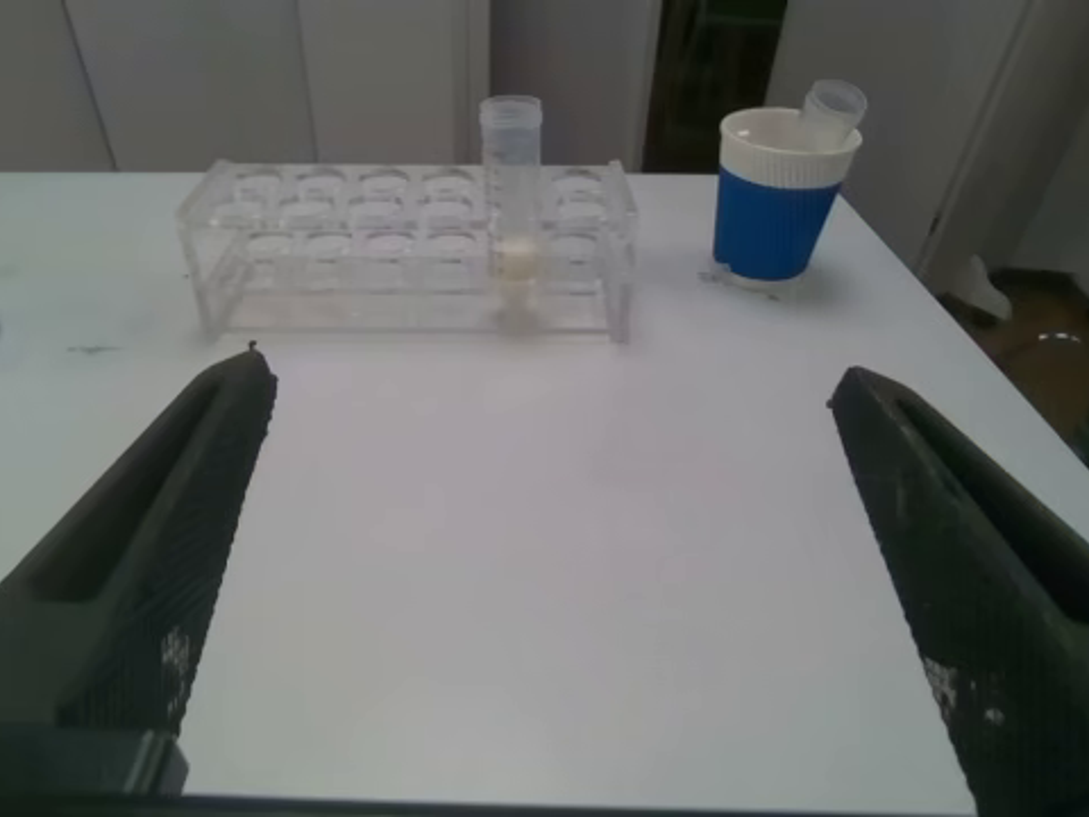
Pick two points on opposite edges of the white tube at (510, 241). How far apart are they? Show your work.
Actual span ≈ 12.3 cm
Opposite edges: (510, 96), (510, 332)
Span in pixels = 332 - 96 = 236 px
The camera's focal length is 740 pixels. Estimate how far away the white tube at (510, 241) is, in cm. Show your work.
Distance from the camera = focal length · actual span / span in pixels = 740 · 12.3 / 236 = 38.6 cm
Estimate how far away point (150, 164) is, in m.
1.40
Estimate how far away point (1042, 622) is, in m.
0.07
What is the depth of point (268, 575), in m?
0.29
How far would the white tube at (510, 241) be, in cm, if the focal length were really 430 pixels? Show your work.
Distance from the camera = focal length · actual span / span in pixels = 430 · 12.3 / 236 = 22.4 cm
